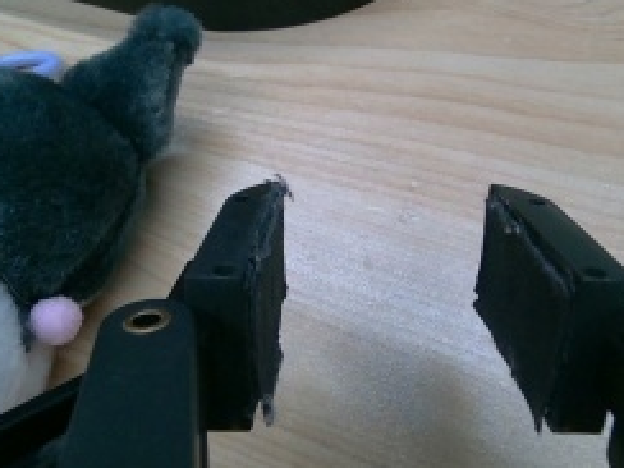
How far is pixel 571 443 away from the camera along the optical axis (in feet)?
0.371

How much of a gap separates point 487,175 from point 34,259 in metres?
0.111

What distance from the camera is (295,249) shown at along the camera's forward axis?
5.61 inches

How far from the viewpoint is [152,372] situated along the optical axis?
0.203 feet

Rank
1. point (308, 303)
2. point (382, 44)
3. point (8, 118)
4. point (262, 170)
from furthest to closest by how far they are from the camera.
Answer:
point (382, 44), point (262, 170), point (308, 303), point (8, 118)

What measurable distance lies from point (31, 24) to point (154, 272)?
0.391ft

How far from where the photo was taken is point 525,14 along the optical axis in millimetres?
182

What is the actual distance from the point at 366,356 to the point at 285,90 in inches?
3.46

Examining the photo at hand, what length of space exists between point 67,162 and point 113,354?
0.066 metres

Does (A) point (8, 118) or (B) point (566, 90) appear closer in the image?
(A) point (8, 118)

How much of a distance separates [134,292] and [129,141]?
1.45 inches

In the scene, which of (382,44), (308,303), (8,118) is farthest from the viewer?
(382,44)

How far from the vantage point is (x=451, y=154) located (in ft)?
0.504

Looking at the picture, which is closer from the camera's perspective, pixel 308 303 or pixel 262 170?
pixel 308 303

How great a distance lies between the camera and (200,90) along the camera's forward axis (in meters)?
0.175

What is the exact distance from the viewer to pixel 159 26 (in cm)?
14.1

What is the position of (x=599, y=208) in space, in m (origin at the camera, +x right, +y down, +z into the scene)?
(0.075, -0.007, 0.141)

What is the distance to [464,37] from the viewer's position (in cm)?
17.8

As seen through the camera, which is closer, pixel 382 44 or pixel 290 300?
pixel 290 300

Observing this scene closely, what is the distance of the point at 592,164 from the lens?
5.83 inches

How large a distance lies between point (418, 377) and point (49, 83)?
105 millimetres

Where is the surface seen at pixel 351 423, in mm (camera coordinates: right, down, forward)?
(9, 40, 119)

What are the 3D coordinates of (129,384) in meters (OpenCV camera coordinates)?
(-0.019, 0.016, 0.060)
